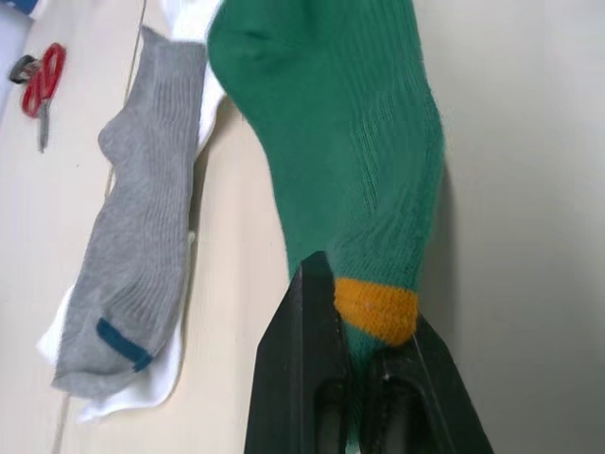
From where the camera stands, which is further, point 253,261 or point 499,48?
point 253,261

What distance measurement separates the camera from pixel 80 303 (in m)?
0.20

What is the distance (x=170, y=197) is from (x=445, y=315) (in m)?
0.15

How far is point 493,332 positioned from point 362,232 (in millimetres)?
51

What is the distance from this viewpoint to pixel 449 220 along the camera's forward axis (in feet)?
0.35

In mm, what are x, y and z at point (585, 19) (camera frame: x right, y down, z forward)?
(78, -57, 103)

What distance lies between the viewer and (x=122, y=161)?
230 millimetres

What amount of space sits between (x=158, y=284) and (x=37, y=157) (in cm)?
33.7

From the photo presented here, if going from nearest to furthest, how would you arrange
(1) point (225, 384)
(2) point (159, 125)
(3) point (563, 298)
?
(3) point (563, 298) → (1) point (225, 384) → (2) point (159, 125)

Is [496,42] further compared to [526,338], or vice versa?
[496,42]

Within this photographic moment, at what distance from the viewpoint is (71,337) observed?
19.4cm

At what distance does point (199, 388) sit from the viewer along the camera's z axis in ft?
0.52

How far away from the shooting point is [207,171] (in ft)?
0.65

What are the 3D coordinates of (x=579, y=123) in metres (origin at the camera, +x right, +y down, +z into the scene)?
(0.073, -0.027, 0.097)

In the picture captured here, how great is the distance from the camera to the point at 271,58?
0.15m

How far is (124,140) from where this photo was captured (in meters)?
0.23

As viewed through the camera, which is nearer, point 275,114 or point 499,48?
point 499,48

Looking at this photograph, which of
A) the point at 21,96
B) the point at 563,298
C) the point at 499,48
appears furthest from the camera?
the point at 21,96

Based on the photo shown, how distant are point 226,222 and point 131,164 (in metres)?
0.09

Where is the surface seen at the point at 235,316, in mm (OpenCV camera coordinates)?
(-28, 38, 157)

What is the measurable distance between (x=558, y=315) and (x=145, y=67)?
0.795 feet

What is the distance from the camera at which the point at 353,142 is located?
0.11 meters

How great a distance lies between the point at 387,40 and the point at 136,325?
0.15 m
